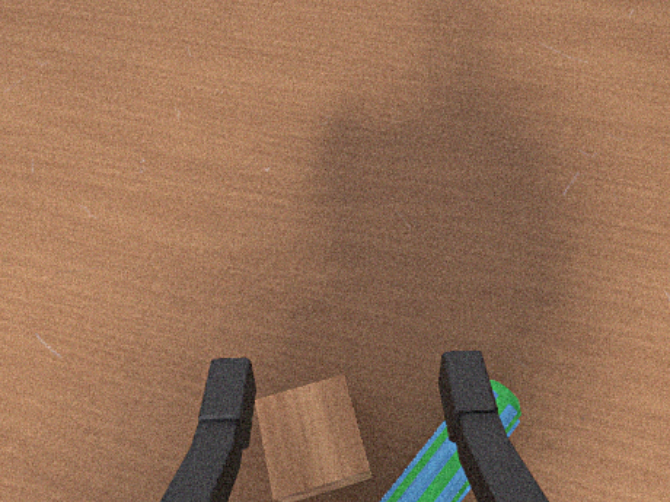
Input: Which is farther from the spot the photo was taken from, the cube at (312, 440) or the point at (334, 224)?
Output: the point at (334, 224)
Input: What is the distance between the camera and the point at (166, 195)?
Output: 10.7 inches
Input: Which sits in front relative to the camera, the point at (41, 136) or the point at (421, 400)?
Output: the point at (421, 400)
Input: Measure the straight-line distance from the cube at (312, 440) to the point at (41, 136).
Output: 9.1 inches
